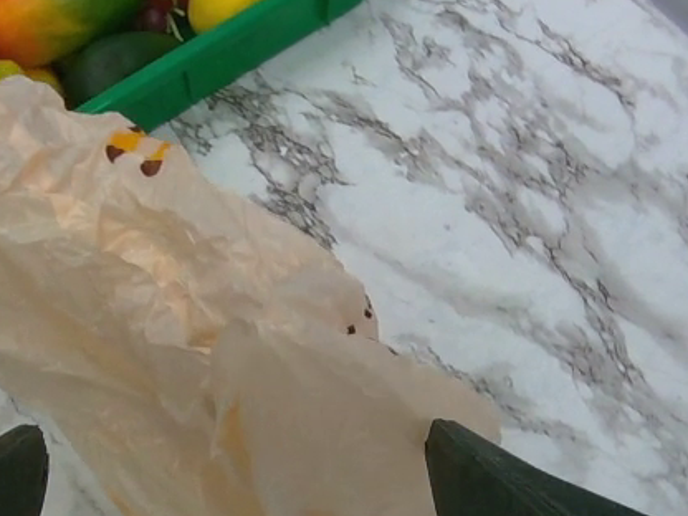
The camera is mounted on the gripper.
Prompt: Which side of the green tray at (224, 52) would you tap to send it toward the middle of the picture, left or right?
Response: Left

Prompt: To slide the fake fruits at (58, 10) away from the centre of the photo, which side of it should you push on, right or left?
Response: Right

